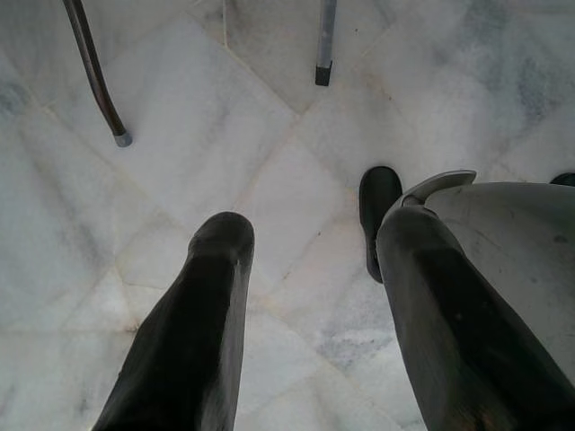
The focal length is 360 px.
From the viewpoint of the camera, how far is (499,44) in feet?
1.775

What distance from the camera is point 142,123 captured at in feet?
1.971

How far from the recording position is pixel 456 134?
56.4cm

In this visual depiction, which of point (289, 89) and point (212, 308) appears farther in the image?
point (289, 89)

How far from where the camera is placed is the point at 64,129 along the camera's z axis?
0.613m

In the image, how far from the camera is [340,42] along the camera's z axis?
556 millimetres

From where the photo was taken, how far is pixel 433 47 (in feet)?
1.798

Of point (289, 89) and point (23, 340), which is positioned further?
point (23, 340)

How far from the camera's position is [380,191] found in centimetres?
56.7

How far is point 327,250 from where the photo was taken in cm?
60.4

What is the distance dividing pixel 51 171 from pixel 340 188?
19.85 inches

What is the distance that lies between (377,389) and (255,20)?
2.129 ft

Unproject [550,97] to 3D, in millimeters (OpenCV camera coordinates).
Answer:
(395, -179, 546)

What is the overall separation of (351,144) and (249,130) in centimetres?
16.6

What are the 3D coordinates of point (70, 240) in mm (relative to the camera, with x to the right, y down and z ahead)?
(-396, 44, 648)

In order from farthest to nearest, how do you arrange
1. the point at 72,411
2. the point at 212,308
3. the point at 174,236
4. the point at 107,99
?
the point at 72,411
the point at 174,236
the point at 107,99
the point at 212,308

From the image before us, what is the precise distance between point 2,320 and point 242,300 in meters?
0.838

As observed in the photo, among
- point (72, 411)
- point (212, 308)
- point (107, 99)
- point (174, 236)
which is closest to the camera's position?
point (212, 308)

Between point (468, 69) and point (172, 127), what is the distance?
476 millimetres

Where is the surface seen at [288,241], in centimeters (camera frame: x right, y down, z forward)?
(-0.1, 4.3, 60.8)

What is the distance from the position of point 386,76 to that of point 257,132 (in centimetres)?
22.0

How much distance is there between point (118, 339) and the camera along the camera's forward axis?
2.209 ft

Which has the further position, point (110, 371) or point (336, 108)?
point (110, 371)
